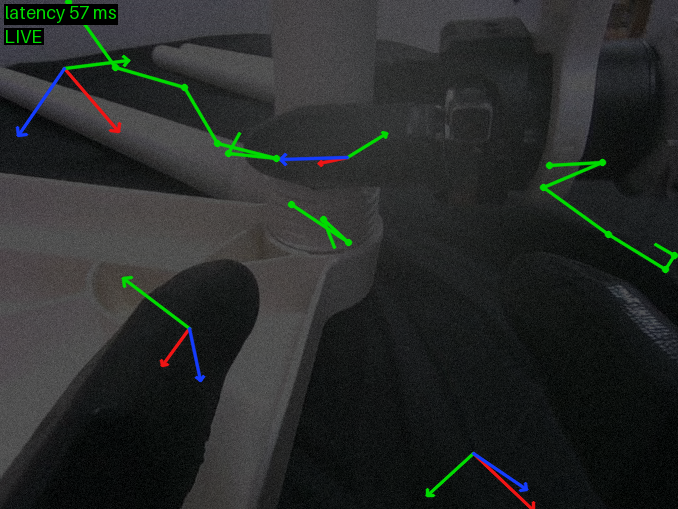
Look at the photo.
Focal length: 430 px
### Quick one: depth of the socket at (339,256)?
19.1 cm

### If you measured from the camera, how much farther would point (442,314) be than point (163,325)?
15.2 cm

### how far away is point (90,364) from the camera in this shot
6.4 cm

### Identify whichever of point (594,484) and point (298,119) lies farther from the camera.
point (298,119)

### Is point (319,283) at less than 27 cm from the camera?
yes

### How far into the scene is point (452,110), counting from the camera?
13.4 cm

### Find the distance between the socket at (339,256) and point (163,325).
12.7 cm

